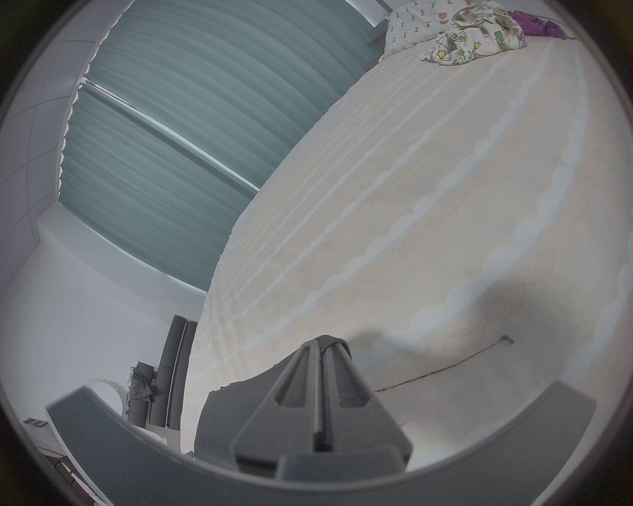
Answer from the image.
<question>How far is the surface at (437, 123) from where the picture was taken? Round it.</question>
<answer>0.15 m</answer>
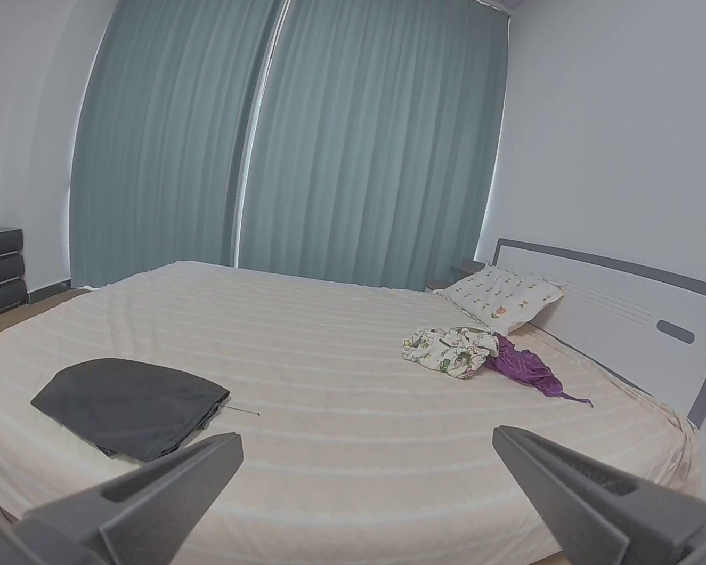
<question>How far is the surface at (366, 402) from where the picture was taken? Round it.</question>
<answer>0.55 m</answer>
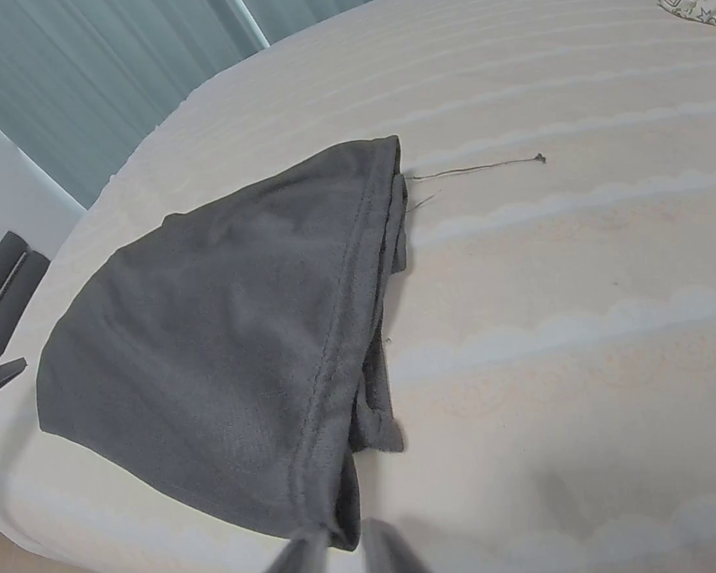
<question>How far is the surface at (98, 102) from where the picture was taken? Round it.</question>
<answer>1.41 m</answer>
